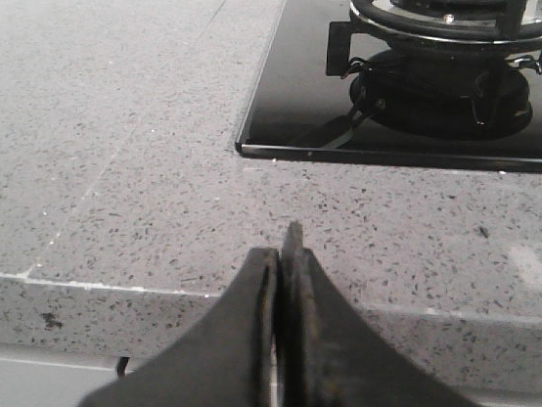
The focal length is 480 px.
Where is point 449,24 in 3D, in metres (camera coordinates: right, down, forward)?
(0.129, -0.129, 0.338)

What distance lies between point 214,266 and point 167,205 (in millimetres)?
43

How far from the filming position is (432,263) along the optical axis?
0.177 metres

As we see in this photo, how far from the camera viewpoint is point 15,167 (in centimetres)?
23.3

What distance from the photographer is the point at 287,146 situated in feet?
0.784

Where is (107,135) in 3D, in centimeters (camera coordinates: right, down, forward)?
(-8.7, -3.6, 25.6)

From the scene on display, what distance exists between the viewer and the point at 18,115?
27.6 cm

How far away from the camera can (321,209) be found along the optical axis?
0.202 meters

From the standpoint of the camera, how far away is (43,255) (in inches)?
7.32

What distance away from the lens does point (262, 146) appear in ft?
0.785

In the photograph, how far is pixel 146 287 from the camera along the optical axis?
17.2 cm

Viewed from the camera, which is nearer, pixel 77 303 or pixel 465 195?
pixel 77 303

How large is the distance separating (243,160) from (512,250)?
12.3cm

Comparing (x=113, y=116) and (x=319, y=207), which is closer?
(x=319, y=207)

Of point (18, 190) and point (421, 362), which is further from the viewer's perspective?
point (18, 190)

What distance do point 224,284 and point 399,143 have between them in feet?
0.399

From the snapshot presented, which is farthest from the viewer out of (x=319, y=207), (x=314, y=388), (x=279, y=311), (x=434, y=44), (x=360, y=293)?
(x=434, y=44)

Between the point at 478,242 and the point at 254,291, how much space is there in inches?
4.67

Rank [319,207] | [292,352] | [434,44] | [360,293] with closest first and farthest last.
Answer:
[292,352] → [360,293] → [319,207] → [434,44]

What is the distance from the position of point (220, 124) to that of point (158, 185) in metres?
0.061

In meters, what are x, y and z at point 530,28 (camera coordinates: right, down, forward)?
(0.186, -0.125, 0.334)

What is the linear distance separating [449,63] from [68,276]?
0.263 meters

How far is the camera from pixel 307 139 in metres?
0.244
